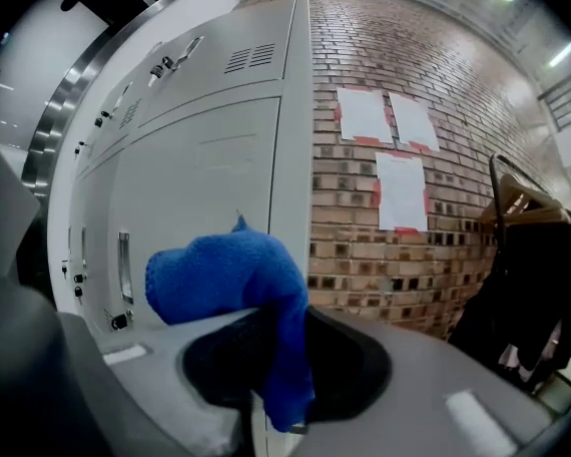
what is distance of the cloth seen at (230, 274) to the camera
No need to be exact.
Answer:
About 93 millimeters
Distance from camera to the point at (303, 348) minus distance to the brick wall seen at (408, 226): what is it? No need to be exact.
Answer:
About -377 millimeters
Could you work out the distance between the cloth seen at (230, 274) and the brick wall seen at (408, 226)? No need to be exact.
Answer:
About 622 millimeters
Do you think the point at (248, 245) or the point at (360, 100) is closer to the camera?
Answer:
The point at (248, 245)
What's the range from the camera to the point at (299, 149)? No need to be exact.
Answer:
About 121 millimeters
